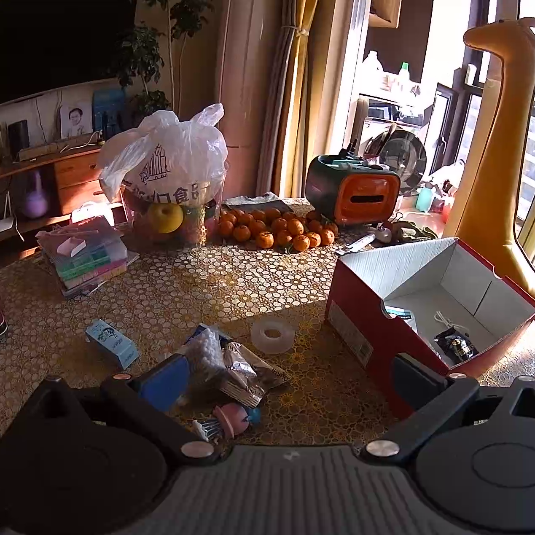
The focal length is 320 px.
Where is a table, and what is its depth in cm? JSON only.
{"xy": [208, 270], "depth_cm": 53.6}
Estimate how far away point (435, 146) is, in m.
2.29
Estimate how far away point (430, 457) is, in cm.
5.3
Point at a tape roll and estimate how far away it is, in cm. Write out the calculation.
Position in the image: (272, 334)
Edge pixels: (251, 335), (295, 335)
Apparent size = 295 - 251 = 44 px
Physical size ≈ 5.9 cm
Depth = focal length * physical size / apparent size = 320 * 5.9 / 44 = 42.9 cm
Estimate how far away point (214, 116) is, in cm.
57.9
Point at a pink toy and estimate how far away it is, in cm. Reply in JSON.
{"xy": [236, 417], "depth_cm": 29.2}
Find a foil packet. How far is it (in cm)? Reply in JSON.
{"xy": [243, 371], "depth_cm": 32.1}
